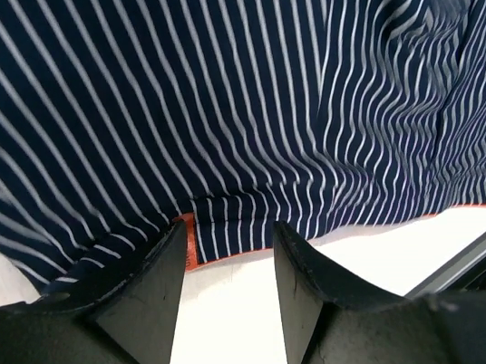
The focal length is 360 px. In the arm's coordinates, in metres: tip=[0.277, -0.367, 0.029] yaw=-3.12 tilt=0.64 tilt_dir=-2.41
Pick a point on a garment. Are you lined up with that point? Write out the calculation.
Garment: at (321, 97)
Where the gripper would land if lowered vertically: (220, 210)
Offset right in the image ≈ 0.049 m
Offset up in the image ≈ 0.045 m
Image right, in the arm's axes = (cos(yaw), sin(yaw)) = (cos(-3.12), sin(-3.12)) = (-1.000, -0.022)
Image up, in the arm's axes = (-sin(yaw), cos(yaw)) = (0.022, -1.000)
Move = offset right * image right + offset up * image up = 0.049 * (-1.000, -0.022) + 0.045 * (0.022, -1.000) = (-0.048, -0.046) m
Goal = tip + move = (0.277, -0.367) + (-0.048, -0.046) = (0.229, -0.413) m
Distance to move = sqrt((-0.048)^2 + (-0.046)^2) = 0.066 m
Lined up (within 0.02 m)? 0.066 >= 0.02, so no
